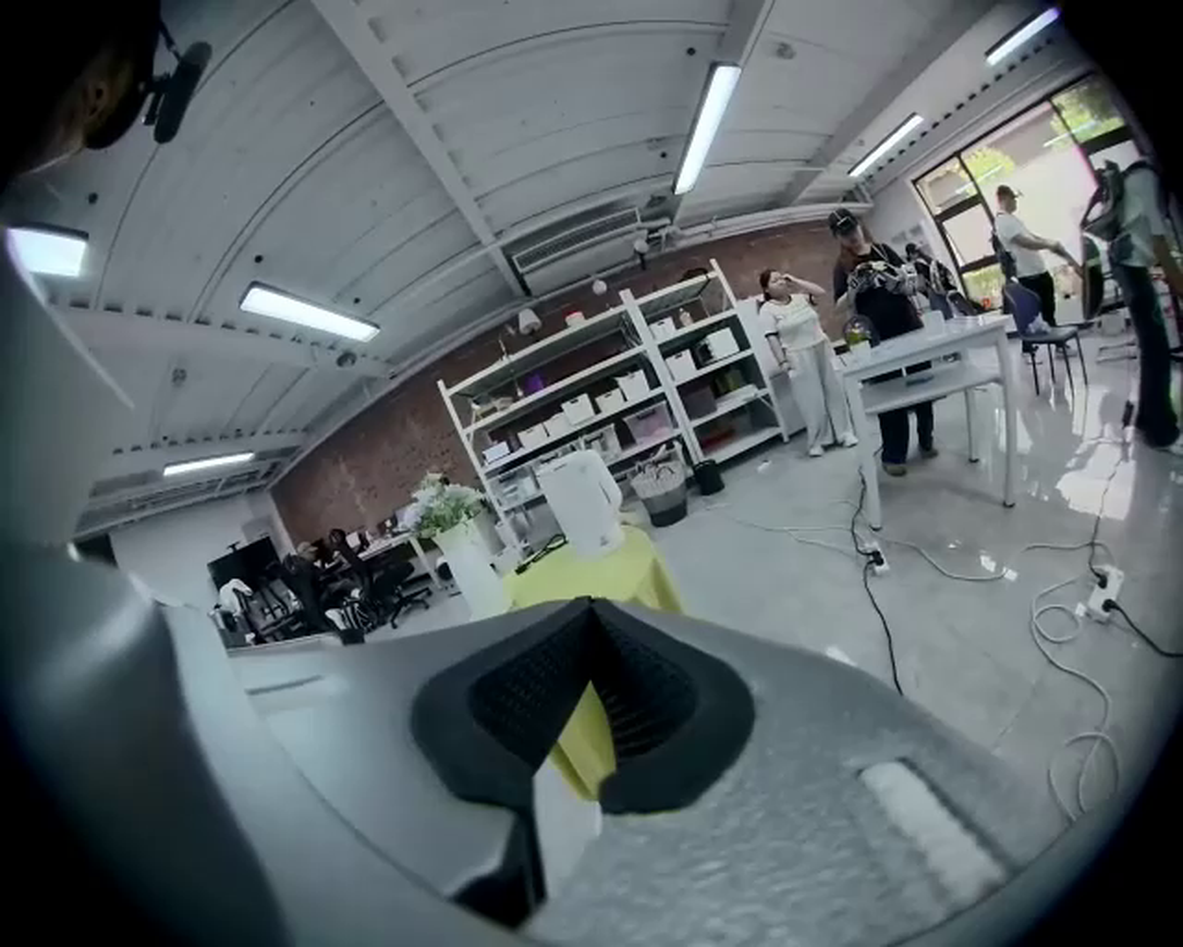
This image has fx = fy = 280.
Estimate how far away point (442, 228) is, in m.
1.58
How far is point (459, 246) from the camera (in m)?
1.86
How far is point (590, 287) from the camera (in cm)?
284.5
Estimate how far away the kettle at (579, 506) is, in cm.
68.4
